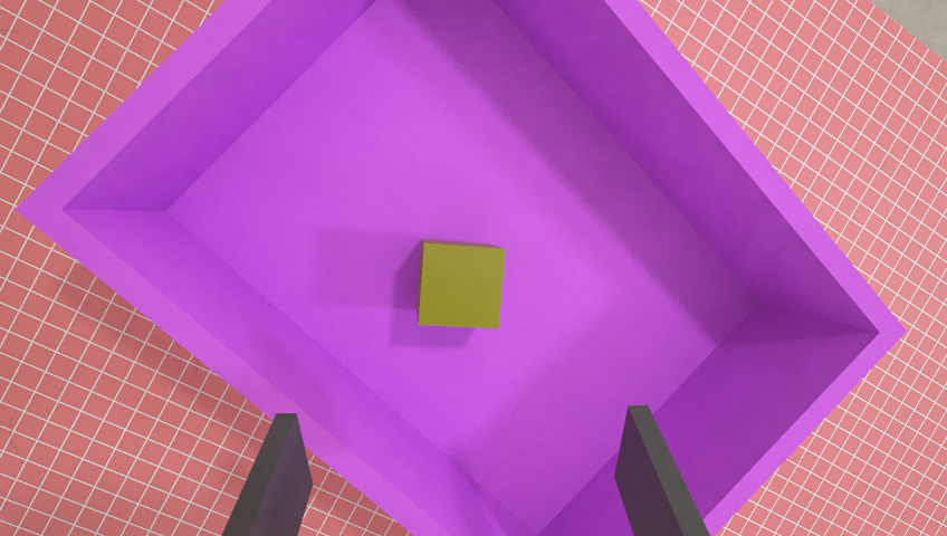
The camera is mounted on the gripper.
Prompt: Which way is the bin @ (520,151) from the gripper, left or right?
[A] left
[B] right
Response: [B] right

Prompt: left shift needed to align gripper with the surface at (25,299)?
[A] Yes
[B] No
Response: [A] Yes

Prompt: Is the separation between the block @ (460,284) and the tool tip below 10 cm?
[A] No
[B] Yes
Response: [B] Yes

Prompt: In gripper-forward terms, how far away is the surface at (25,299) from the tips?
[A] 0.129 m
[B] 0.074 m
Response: [B] 0.074 m

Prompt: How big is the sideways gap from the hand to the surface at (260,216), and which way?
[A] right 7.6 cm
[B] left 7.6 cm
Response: [B] left 7.6 cm

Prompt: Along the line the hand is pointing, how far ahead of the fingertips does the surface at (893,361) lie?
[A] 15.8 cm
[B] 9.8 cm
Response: [B] 9.8 cm

